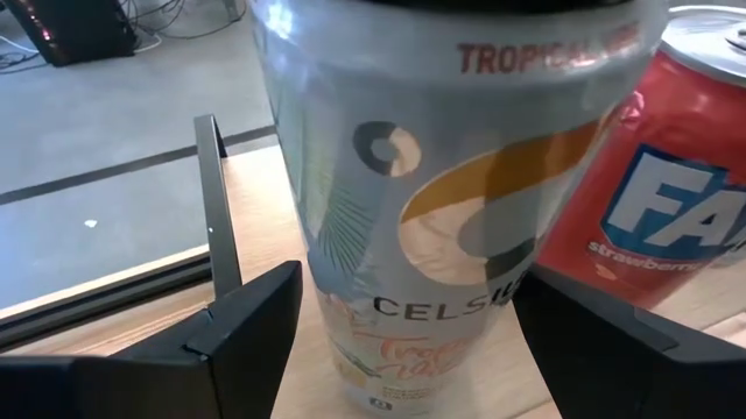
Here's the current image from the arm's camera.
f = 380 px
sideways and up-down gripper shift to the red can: Right 7.2cm; up 1.5cm.
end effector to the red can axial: 0.8cm.
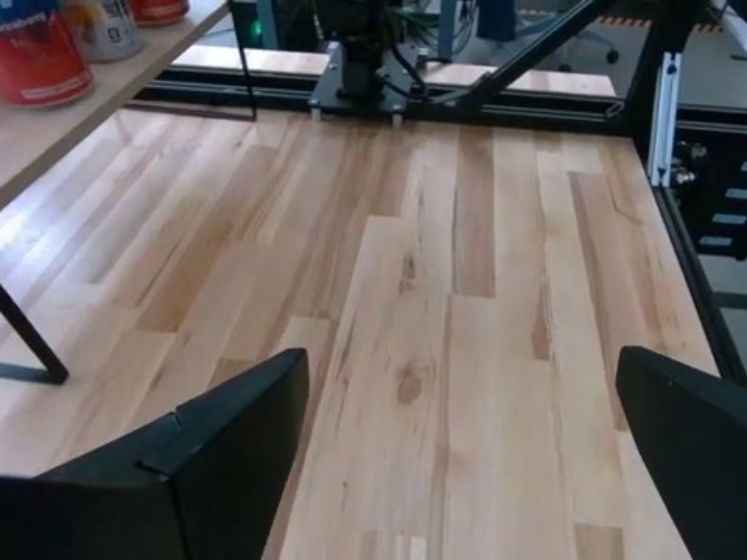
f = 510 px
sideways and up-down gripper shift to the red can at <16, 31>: Left 28.2cm; up 10.0cm.
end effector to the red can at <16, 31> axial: 27.3cm.
